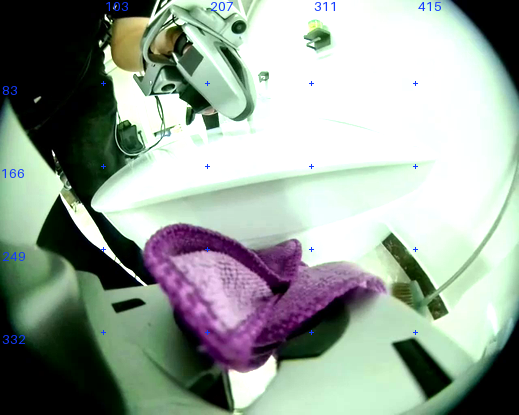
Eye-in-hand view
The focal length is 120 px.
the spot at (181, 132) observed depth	2134 mm.
